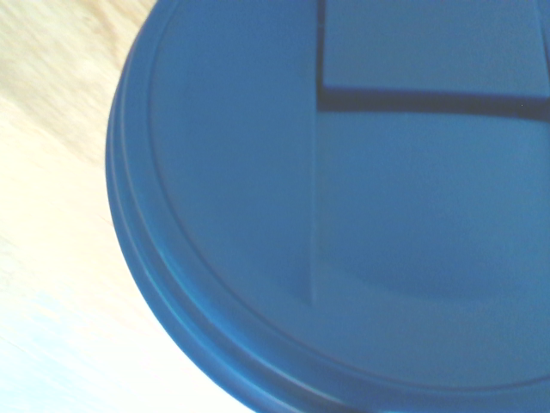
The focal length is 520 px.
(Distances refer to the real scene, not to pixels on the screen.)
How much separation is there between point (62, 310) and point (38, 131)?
131 mm

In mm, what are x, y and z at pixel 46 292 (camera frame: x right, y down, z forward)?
(-153, 61, 351)

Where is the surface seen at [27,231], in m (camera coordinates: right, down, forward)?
(-0.154, 0.018, 0.327)

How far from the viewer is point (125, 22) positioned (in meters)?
0.287

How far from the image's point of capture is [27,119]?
29.5 cm

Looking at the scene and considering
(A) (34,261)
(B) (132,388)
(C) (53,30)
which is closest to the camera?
(C) (53,30)

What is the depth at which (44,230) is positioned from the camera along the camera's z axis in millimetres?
330

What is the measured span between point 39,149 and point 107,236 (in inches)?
2.82

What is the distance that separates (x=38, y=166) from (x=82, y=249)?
64 mm

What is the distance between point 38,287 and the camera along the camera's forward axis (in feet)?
1.141

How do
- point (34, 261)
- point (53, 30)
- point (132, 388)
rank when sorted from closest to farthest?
point (53, 30)
point (34, 261)
point (132, 388)

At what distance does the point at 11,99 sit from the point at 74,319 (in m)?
0.160

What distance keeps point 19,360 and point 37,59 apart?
21.3cm

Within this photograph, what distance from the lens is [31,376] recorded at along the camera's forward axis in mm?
378

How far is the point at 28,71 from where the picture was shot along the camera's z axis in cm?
28.4

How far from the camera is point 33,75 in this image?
0.286m

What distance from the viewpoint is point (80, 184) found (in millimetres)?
323

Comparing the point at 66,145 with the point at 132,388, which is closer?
the point at 66,145

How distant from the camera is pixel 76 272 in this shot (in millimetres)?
351

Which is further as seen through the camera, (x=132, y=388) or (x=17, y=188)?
(x=132, y=388)

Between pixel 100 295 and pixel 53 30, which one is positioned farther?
pixel 100 295

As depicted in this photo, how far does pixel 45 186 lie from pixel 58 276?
0.067m

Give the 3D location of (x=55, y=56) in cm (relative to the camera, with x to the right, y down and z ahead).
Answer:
(-11.9, -7.9, 28.5)
